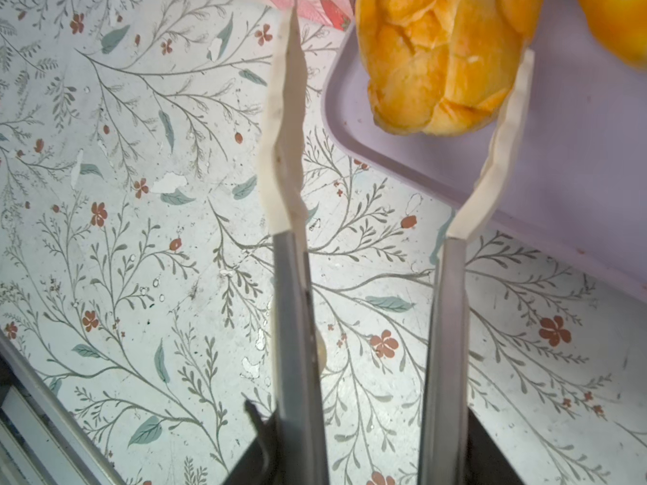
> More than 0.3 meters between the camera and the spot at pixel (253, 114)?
No
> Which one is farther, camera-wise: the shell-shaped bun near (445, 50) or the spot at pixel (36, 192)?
The more distant is the spot at pixel (36, 192).
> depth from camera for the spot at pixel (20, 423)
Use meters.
Approximately 0.307 meters.
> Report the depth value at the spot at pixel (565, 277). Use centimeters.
Roughly 14.3 centimeters from the viewpoint.
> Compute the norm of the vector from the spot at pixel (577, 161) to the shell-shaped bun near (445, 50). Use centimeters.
Around 8.4 centimeters, point to point.
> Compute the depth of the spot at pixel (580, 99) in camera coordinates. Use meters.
About 0.143 meters from the camera.
